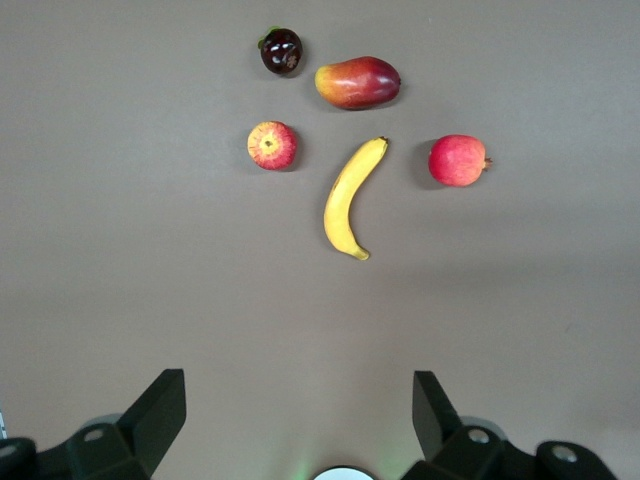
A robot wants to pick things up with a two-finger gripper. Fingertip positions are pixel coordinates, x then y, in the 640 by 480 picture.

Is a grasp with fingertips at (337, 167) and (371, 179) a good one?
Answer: Yes

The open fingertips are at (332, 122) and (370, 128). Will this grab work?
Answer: No

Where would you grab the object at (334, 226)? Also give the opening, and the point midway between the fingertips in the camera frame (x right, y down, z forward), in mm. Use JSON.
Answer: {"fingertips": [[323, 193], [360, 198]], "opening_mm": 60, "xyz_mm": [30, -76, 616]}

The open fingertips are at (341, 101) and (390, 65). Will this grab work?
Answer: No

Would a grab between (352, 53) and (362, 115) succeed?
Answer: Yes

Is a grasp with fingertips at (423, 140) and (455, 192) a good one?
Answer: No

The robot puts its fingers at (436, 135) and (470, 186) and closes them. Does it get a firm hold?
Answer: Yes

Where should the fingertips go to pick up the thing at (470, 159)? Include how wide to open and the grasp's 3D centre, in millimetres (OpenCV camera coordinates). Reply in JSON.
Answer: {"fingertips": [[454, 129], [456, 191]], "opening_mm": 90, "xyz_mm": [193, -122, 564]}

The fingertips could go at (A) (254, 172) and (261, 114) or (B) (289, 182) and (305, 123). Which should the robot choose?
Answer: A

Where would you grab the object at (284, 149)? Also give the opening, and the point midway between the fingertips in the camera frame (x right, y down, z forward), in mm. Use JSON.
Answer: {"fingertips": [[266, 175], [282, 116]], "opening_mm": 90, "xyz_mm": [-73, -148, 585]}

